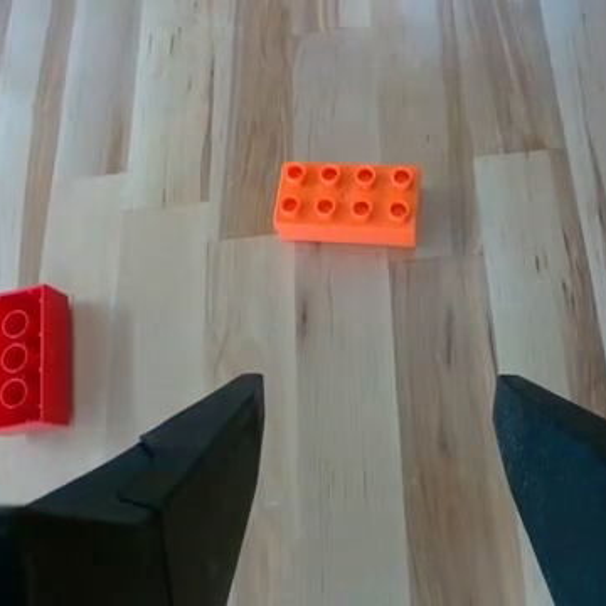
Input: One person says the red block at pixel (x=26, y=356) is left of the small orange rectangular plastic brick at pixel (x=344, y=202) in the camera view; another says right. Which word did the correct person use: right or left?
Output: left
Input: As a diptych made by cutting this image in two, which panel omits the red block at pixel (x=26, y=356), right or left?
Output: right
